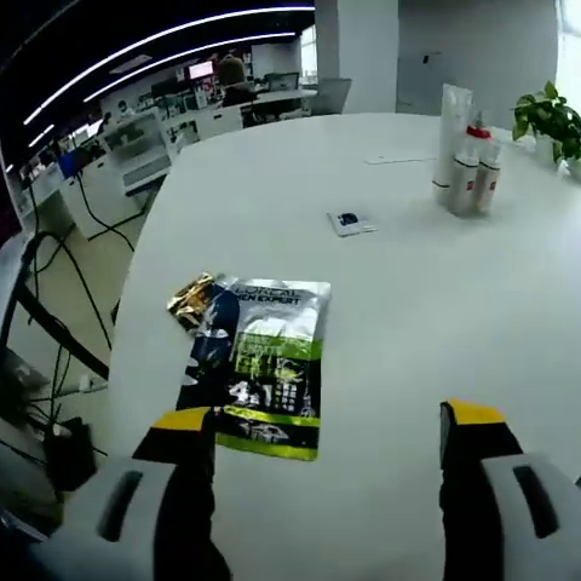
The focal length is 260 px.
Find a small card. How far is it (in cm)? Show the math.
Location: (346, 223)
Edge pixels: (331, 224), (370, 222)
Size in pixels = sqrt((370 - 331)^2 + (224 - 222)^2) = 39 px
Actual size: about 5.0 cm
Depth = focal length * actual size / size in pixels = 260 * 5.0 / 39 = 33.3 cm
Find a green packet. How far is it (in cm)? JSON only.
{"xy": [254, 357], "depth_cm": 19.5}
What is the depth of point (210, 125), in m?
1.654
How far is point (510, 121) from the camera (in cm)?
160.6
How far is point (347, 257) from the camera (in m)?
0.274
